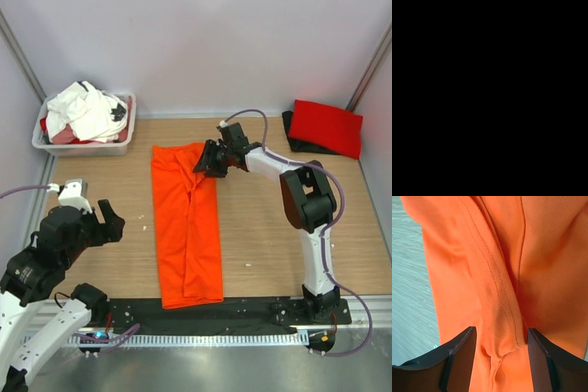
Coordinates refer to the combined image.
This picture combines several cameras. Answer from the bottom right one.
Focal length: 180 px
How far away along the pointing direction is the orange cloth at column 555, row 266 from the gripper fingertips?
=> 2.7 cm
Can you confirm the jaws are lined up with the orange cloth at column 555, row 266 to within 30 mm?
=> no
